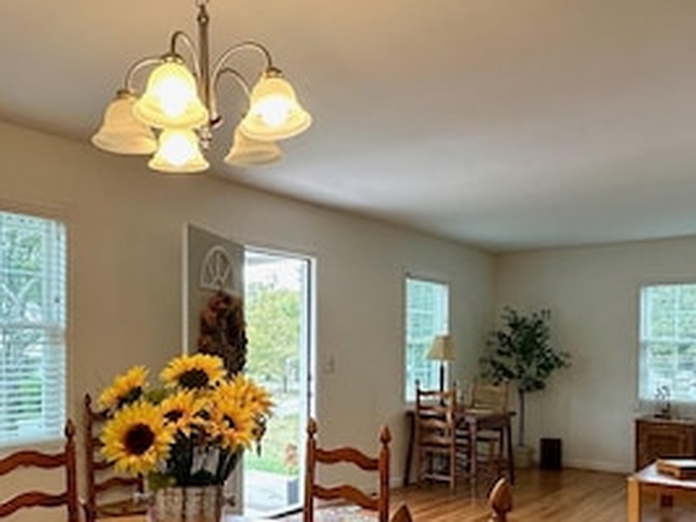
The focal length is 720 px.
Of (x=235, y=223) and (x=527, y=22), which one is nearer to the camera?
(x=527, y=22)

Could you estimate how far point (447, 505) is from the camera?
5.75 meters

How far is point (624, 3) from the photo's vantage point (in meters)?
2.61

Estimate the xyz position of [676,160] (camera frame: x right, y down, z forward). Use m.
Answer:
(1.88, -0.54, 4.59)

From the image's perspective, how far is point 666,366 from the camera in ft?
24.8

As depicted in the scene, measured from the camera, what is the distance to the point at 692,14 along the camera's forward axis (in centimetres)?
271

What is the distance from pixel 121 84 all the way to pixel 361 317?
3.45 metres

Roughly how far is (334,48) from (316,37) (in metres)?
0.12

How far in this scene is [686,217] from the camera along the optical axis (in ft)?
21.2

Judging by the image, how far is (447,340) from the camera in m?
6.71

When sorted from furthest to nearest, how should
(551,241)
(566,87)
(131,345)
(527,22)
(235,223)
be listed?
(551,241) → (235,223) → (131,345) → (566,87) → (527,22)

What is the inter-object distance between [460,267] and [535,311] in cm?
115

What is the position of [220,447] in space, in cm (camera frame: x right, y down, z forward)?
(-32, 46, 170)

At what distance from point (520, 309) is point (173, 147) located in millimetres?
6777

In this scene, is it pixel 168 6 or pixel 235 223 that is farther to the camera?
pixel 235 223

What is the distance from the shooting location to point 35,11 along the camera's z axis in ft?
8.08

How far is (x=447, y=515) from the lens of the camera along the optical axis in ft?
17.6

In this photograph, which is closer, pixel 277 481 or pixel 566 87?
pixel 566 87

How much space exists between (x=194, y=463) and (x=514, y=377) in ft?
22.2

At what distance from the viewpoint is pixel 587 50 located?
2981 millimetres

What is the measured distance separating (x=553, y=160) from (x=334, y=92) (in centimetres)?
176

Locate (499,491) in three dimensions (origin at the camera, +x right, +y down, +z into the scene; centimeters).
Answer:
(28, 44, 134)

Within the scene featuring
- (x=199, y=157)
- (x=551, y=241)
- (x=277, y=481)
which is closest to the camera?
(x=199, y=157)
